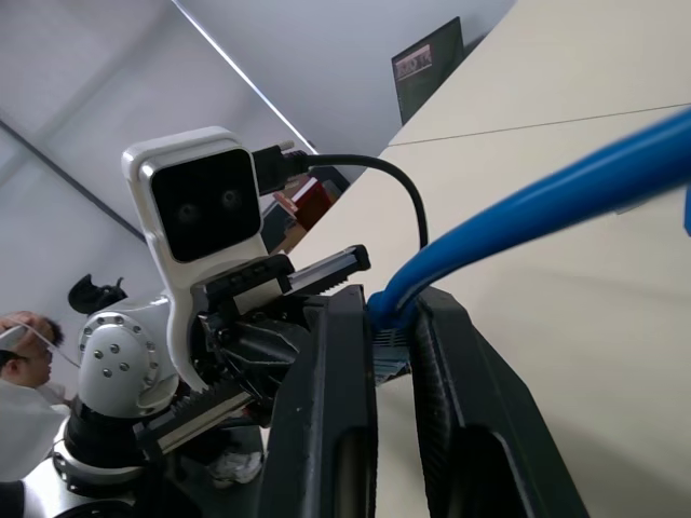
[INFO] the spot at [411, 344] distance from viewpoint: 82 mm.
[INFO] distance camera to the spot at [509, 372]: 66 mm.
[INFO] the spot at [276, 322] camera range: 154 mm.
